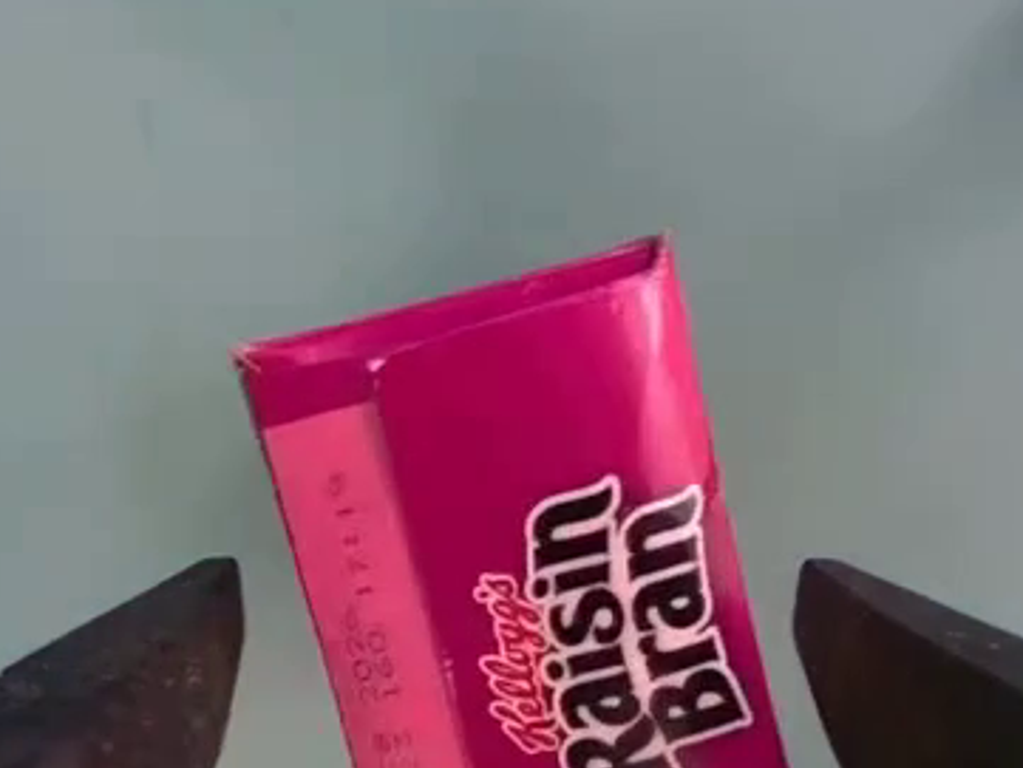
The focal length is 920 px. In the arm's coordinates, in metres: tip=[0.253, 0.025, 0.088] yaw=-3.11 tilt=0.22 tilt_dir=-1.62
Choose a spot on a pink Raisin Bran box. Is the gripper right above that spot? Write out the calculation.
Pink Raisin Bran box: pixel (531, 630)
Where the gripper would land: (523, 596)
Error right in the image: about -0.002 m
Error up in the image: about 0.005 m (measured parallel to the ground, though from here the point appears below the landing spot)
Image right, in the arm's axes = (cos(yaw), sin(yaw)) = (cos(-3.11), sin(-3.11)) = (-1.000, -0.032)
Image up, in the arm's axes = (-sin(yaw), cos(yaw)) = (0.032, -1.000)
Move = error right * image right + error up * image up = -0.002 * (-1.000, -0.032) + 0.005 * (0.032, -1.000) = (0.002, -0.005) m
Target = tip + move = (0.253, 0.025) + (0.002, -0.005) = (0.255, 0.020) m
Distance to move = sqrt(0.002^2 + (-0.005)^2) = 0.005 m
Lined up (within 0.02 m)? 0.005 < 0.02, so yes
